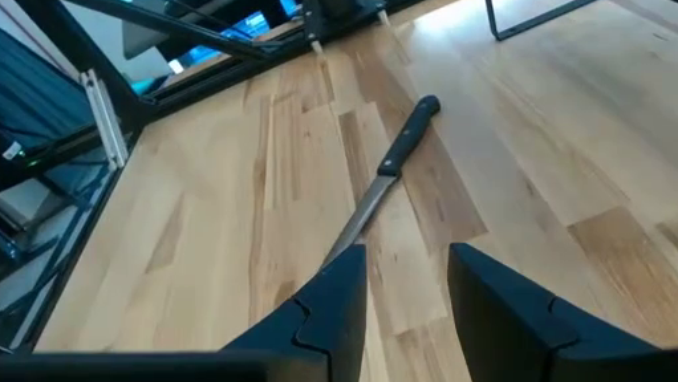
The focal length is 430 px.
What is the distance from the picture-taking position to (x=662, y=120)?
11.37 inches

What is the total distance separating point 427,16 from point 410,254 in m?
0.399

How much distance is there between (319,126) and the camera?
1.582ft

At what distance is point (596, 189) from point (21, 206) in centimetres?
316.3

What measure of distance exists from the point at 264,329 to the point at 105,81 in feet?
2.304

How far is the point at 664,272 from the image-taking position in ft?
0.716

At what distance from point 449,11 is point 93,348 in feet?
1.770

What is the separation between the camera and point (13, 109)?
2521 mm

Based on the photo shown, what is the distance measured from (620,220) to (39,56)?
3430 mm

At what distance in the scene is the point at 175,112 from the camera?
0.695 m

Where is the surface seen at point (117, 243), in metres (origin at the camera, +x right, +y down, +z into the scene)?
(-0.233, 0.055, 0.475)

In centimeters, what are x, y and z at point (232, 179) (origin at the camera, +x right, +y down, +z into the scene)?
(-11.3, -1.2, 47.4)

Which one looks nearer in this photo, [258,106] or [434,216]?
[434,216]

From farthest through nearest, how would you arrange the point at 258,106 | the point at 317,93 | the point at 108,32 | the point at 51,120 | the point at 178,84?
the point at 51,120
the point at 178,84
the point at 108,32
the point at 258,106
the point at 317,93

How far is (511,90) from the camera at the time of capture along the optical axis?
38.6cm

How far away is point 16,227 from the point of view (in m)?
2.604

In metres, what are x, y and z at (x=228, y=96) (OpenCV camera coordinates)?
(-0.162, -0.141, 0.654)

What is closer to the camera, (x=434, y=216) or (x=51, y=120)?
(x=434, y=216)

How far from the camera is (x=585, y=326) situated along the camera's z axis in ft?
0.201

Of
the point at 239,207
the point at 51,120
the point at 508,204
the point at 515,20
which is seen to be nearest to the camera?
the point at 508,204

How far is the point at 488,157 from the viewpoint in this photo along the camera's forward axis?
337 millimetres

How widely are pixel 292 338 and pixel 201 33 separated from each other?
2.119 ft

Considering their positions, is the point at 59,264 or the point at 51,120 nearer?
the point at 59,264
